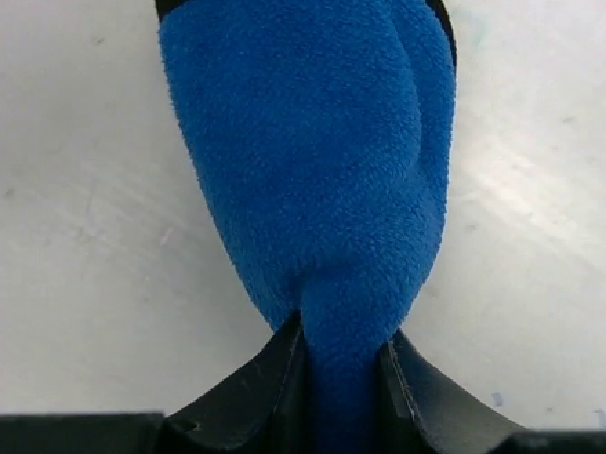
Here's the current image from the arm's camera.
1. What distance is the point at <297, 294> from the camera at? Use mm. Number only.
124
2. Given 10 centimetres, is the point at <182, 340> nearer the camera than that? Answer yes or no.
No.
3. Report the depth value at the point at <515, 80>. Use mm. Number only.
173
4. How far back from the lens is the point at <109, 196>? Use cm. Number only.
17.9
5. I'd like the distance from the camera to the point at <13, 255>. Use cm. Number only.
18.2
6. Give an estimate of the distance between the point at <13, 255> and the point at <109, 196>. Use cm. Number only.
3.7
